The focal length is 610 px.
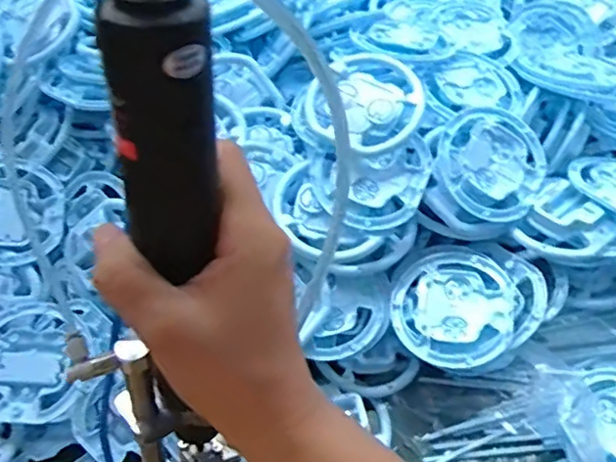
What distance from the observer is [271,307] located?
0.24 meters

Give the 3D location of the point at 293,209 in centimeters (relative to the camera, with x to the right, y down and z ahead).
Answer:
(-1.3, -1.9, 54.4)

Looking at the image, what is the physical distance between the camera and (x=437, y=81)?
58.0 centimetres

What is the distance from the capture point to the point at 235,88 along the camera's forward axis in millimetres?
598

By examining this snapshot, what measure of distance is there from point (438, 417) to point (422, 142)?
24.6cm

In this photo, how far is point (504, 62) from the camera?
2.055 feet

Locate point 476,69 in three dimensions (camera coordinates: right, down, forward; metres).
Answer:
(0.165, -0.159, 0.602)

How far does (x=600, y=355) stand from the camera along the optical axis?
1.859 feet

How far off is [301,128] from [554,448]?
0.36m

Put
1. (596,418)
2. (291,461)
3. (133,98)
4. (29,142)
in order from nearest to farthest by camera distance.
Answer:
(133,98) → (291,461) → (596,418) → (29,142)

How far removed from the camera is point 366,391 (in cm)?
55.1

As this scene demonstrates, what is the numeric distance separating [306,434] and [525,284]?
370 millimetres

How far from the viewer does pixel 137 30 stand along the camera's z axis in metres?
0.18

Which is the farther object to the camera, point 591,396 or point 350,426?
point 591,396

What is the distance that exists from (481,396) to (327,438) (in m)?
0.35

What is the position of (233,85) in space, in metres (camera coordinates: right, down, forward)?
(-0.072, -0.142, 0.598)

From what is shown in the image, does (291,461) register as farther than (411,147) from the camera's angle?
No

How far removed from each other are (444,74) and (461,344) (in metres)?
0.26

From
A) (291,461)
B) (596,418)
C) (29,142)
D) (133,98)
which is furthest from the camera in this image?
(29,142)

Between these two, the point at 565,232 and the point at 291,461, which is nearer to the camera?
the point at 291,461

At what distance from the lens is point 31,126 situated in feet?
1.96

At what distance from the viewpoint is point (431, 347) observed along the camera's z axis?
0.51 meters

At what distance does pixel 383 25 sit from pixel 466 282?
10.96 inches
